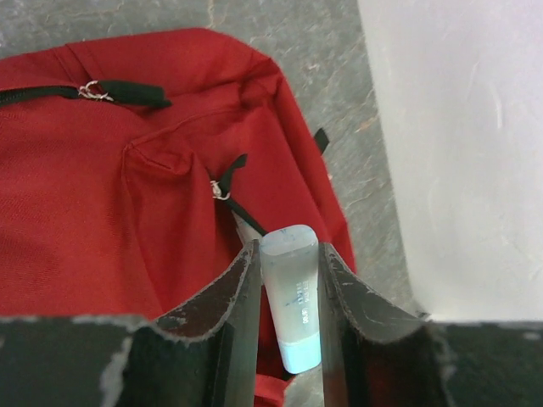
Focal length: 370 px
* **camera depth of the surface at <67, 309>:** 226mm
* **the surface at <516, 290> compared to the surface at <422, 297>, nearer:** the surface at <516, 290>
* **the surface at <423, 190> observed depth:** 610mm
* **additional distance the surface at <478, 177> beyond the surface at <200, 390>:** 480mm
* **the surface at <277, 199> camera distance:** 280mm
